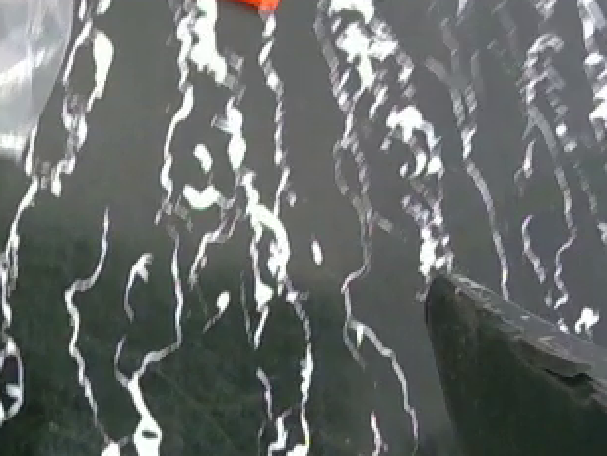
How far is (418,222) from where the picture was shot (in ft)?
1.351

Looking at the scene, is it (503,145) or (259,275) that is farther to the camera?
(503,145)

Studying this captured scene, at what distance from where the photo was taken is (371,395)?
0.350m

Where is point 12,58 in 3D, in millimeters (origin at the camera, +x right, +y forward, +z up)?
(-100, 253, 58)

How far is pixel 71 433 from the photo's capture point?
0.269m

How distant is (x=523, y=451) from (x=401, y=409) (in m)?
0.250

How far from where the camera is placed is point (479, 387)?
0.414ft

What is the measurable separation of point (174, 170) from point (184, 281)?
2.04 inches

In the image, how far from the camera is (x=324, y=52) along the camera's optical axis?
16.73 inches

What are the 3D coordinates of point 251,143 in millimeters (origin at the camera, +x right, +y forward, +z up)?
(-26, 370, 41)

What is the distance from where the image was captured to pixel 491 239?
43.9 cm

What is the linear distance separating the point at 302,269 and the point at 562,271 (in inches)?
7.25

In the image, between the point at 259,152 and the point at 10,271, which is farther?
the point at 259,152

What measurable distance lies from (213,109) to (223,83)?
0.018 metres

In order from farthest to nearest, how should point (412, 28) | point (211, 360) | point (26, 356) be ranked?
1. point (412, 28)
2. point (211, 360)
3. point (26, 356)

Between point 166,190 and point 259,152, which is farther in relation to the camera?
point 259,152

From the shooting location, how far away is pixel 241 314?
328 mm

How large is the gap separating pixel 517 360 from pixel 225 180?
246mm

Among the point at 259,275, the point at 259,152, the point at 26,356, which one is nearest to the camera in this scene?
the point at 26,356

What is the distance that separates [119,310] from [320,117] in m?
0.160

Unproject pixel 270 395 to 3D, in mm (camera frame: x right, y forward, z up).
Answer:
(-14, 321, -69)

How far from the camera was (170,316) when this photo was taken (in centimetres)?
30.9

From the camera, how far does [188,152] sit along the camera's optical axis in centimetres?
34.6
